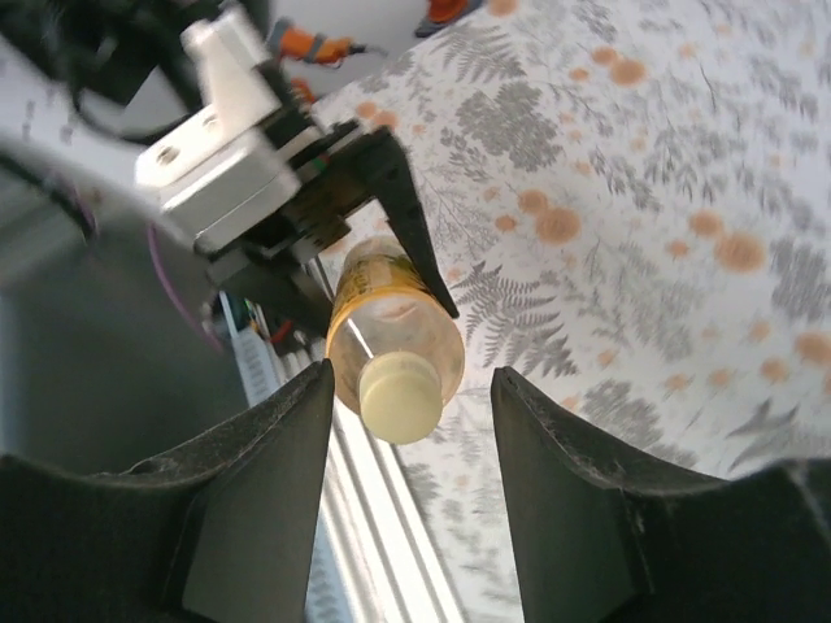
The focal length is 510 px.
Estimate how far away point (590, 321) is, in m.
0.497
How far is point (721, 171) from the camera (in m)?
0.520
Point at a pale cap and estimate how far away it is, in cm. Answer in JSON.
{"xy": [399, 396], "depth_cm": 17.9}
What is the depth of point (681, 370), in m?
0.456
